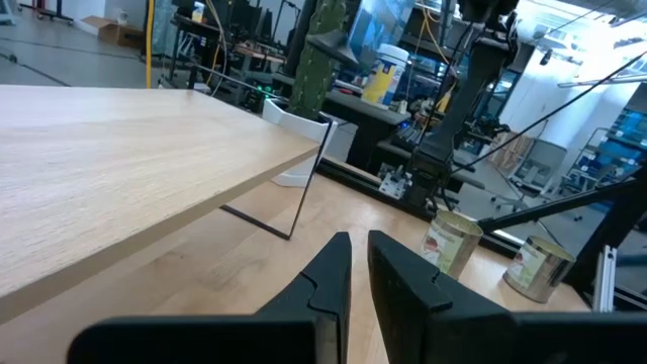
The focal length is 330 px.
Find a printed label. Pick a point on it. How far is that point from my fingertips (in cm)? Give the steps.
Where the fingertips would meet: pixel (356, 243), depth: about 11.0 cm
Printed label: pixel (529, 259), depth: about 55.1 cm
Forward = object depth - fingertip depth = 55.1 - 11.0 = 44.1 cm
Right of the fingertips: about 33.5 cm
Down from the fingertips: about 10.6 cm
Straight-line distance = sqrt(forward^2 + right^2 + down^2) = sqrt(44.1^2 + 33.5^2 + 10.6^2) = 56.4 cm
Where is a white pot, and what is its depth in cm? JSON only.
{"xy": [293, 178], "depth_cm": 63.5}
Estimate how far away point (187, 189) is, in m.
0.20
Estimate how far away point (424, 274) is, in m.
0.07
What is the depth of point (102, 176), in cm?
17.8
